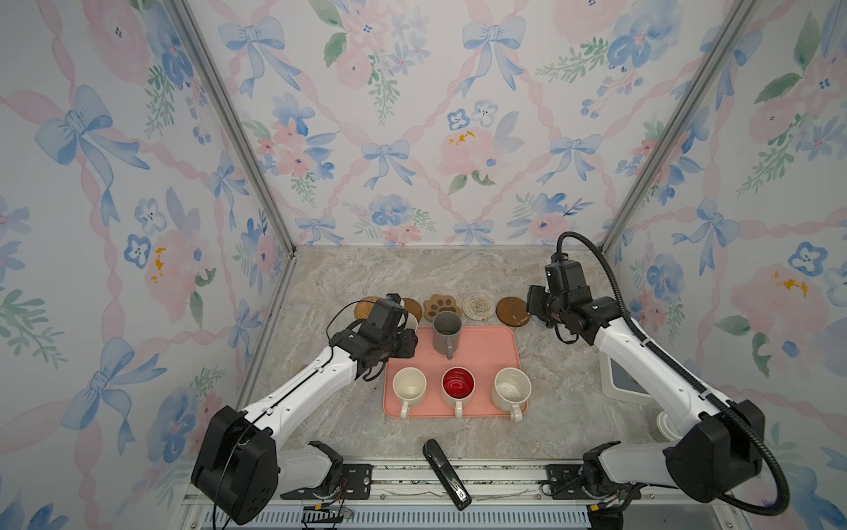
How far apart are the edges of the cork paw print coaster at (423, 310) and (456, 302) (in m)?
0.110
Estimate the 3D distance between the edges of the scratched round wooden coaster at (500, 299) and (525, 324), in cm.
11.3
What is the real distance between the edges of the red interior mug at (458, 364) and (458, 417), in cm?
12.5
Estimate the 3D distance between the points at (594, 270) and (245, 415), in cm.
113.1
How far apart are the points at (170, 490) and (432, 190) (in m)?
1.004
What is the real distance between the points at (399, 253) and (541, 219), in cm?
52.7
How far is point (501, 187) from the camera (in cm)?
107.8
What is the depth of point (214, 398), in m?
0.836
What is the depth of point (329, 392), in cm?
52.9
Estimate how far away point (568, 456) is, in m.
0.796
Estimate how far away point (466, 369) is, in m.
0.841
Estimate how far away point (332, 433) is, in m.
0.827
